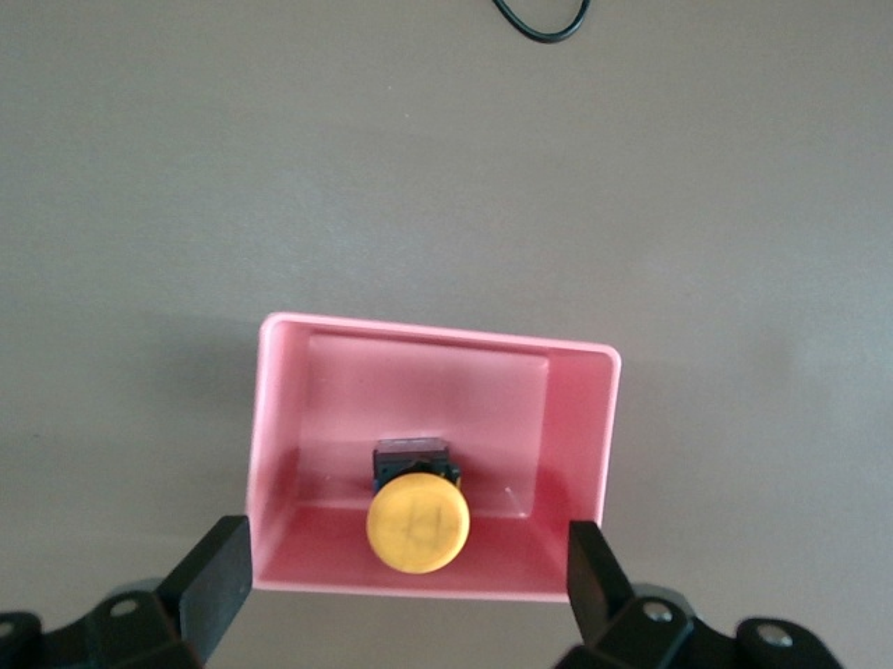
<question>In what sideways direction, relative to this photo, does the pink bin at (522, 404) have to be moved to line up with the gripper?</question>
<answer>left</answer>
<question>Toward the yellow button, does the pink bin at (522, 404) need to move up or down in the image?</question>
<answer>down</answer>
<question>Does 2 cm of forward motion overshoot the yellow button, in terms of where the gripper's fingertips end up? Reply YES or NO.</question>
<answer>NO</answer>
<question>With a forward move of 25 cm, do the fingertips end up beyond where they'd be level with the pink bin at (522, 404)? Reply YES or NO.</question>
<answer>YES</answer>
